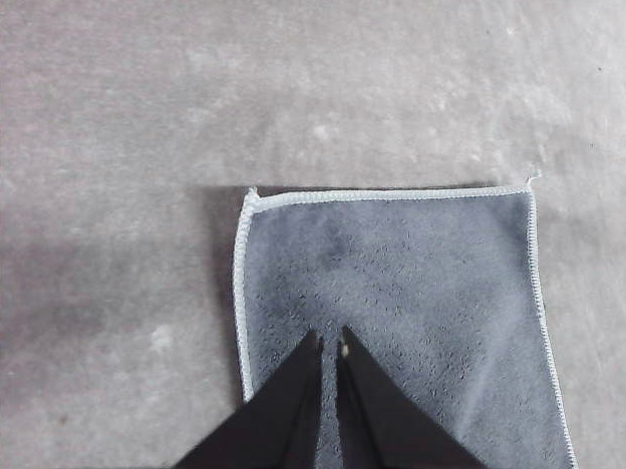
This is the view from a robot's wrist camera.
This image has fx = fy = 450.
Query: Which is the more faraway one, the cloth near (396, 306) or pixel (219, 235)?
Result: The cloth near (396, 306).
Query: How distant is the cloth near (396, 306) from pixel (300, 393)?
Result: ~18.8 centimetres.
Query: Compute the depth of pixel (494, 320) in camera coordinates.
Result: ~31.7 centimetres.
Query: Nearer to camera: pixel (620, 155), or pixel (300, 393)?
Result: Pixel (300, 393).
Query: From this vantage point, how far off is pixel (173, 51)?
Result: ~23.2 centimetres.
